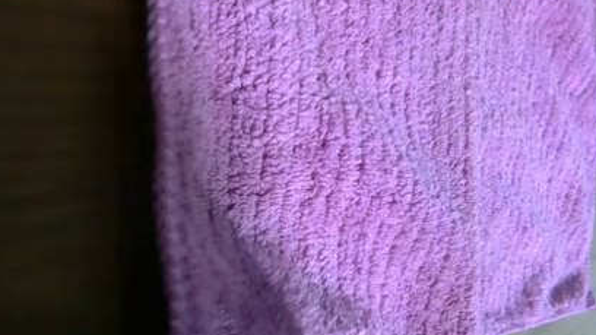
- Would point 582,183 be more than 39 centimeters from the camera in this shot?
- nope
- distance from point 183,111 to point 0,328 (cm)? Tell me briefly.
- 5.1 centimeters
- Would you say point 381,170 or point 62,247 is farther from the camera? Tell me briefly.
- point 381,170
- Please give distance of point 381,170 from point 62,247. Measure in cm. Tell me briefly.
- It comes to 8.9 centimeters.
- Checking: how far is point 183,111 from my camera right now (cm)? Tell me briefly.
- It's 9.3 centimeters away.
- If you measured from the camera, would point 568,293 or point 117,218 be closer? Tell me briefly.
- Point 117,218 is closer.
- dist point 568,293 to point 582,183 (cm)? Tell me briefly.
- Around 5.8 centimeters, point to point.
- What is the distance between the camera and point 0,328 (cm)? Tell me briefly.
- Around 7.0 centimeters.
